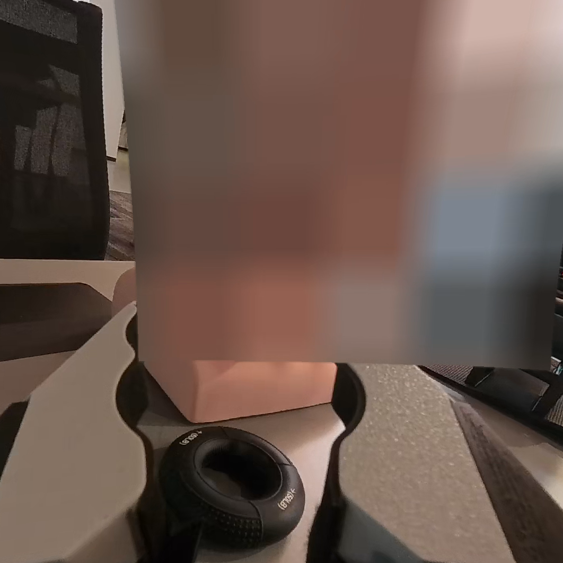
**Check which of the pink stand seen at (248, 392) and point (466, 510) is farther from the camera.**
Of the pink stand seen at (248, 392) and point (466, 510), the one farther from the camera is the pink stand seen at (248, 392).

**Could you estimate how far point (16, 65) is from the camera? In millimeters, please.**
Seen from the camera, point (16, 65) lies at a depth of 741 millimeters.

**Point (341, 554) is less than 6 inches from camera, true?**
yes

